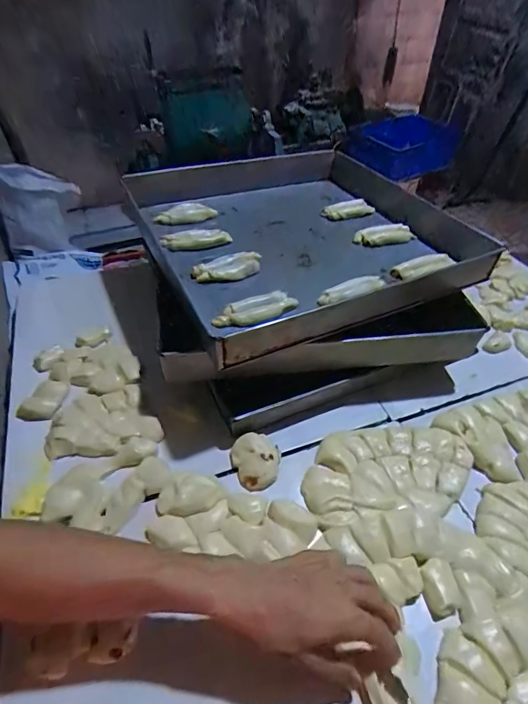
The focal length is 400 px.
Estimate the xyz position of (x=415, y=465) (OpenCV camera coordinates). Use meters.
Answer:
(0.187, 0.139, 0.493)

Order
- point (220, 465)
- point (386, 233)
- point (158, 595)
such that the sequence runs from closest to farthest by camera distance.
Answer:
1. point (158, 595)
2. point (220, 465)
3. point (386, 233)

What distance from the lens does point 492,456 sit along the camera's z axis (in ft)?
1.67

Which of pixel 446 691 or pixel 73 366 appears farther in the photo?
pixel 73 366

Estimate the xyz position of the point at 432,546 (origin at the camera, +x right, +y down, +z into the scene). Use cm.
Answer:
(18.0, 20.9, 42.8)

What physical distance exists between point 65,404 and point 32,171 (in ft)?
5.10

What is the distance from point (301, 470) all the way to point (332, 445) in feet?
0.18

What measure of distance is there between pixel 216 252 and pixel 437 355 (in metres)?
0.37

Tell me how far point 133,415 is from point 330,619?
34.4 cm

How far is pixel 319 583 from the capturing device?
32.7 centimetres

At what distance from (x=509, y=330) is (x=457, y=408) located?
22.9 centimetres

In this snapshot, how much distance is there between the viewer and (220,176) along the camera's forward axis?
76.9 centimetres

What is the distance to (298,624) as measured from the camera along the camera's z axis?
1.013 feet

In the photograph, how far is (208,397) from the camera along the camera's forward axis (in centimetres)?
54.6

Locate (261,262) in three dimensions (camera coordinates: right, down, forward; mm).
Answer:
(-4, -137, 614)

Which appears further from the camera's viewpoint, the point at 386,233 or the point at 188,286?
the point at 386,233

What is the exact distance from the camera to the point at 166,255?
2.096 feet

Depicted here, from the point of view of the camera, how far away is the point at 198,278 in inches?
23.21

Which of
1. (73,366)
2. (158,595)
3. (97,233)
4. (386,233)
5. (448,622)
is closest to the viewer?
(158,595)

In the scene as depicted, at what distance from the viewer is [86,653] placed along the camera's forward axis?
35.4 cm

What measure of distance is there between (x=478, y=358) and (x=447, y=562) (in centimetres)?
34.5

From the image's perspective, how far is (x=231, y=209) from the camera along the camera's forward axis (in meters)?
0.77

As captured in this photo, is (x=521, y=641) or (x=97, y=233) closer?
(x=521, y=641)
